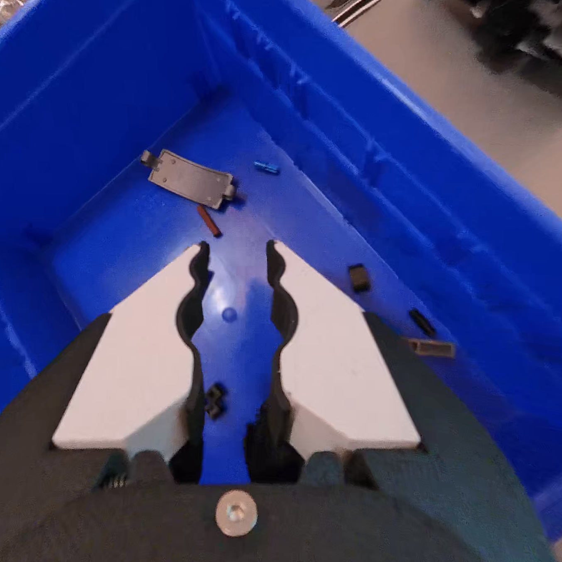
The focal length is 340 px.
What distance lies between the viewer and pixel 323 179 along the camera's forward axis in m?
0.19

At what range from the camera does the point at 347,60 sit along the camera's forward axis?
0.12 meters

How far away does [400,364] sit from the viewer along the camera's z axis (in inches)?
3.23

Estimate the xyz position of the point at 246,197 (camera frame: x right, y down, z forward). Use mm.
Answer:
(-24, -55, 216)

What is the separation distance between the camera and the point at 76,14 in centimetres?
14.5

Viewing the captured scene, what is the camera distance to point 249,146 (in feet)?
0.72

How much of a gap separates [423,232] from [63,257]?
231mm

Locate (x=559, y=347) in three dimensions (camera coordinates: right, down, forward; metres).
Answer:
(0.094, 0.023, 0.129)

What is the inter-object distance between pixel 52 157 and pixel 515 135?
0.27 m

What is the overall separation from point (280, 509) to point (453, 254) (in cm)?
12.2

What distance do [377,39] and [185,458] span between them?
11.18 inches

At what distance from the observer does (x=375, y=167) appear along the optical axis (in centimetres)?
14.2

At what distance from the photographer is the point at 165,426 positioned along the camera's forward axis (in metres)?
0.07

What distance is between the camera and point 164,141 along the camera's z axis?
22.9 cm

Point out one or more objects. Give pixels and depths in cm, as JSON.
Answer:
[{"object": "blue pin", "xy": [267, 167], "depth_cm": 21.2}, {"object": "brown axle", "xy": [209, 221], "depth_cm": 21.1}, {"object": "blue bin", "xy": [81, 61], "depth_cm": 16.0}]
